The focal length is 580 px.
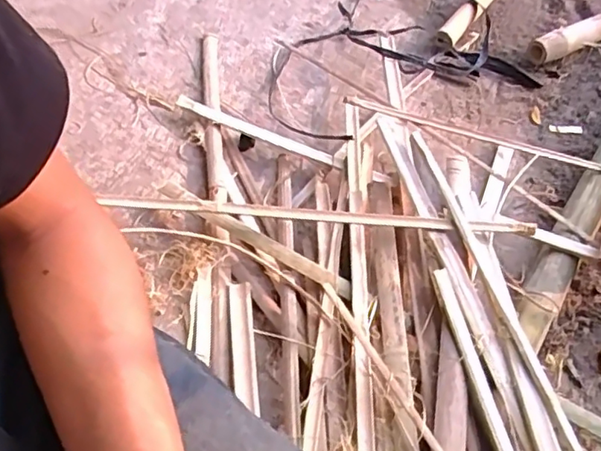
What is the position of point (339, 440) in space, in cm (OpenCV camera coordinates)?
(4.5, 24.7, 66.5)

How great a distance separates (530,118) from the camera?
1097 millimetres

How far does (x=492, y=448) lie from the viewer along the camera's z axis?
643 mm

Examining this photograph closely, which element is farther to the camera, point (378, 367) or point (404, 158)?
point (404, 158)

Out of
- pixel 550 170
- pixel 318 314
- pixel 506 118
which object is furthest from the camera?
pixel 506 118

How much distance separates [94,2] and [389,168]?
0.742 metres

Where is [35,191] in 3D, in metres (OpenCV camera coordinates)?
(-0.164, -0.021, 0.370)

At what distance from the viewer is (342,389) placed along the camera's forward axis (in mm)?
711

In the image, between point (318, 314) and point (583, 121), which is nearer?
point (318, 314)

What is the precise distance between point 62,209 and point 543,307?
0.637 metres

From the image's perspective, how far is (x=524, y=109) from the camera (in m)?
1.109

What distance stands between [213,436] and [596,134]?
0.952 m

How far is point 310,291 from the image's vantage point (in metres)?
0.796

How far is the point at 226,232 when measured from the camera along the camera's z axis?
33.55 inches

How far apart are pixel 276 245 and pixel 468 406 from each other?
0.335m

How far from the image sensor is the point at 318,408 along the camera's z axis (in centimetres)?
70.6

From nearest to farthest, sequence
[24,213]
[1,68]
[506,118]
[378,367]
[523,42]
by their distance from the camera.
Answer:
1. [1,68]
2. [24,213]
3. [378,367]
4. [506,118]
5. [523,42]

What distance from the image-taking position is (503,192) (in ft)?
3.052

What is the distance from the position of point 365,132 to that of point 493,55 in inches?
16.45

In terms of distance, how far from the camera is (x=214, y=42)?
3.766ft

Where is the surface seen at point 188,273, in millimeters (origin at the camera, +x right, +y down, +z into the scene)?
(-158, 68, 837)

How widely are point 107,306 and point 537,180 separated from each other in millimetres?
865
